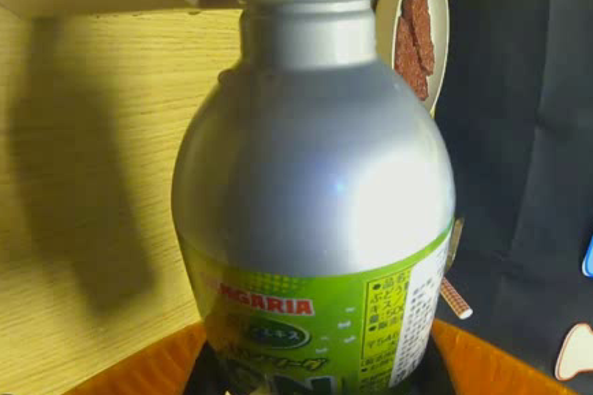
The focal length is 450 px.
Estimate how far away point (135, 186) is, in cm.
24.4
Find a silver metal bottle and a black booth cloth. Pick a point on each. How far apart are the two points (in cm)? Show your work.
Silver metal bottle: pixel (313, 183), depth ~ 7.6 cm
Black booth cloth: pixel (590, 90), depth ~ 65.9 cm
Difference across the image ~ 46.4 cm
Depth difference = 65.9 - 7.6 = 58.3 cm
Distance = sqrt(difference across the image**2 + depth difference**2) = sqrt(46.4**2 + 58.3**2) = 74.5 cm
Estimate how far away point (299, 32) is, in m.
0.080
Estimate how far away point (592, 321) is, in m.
0.712
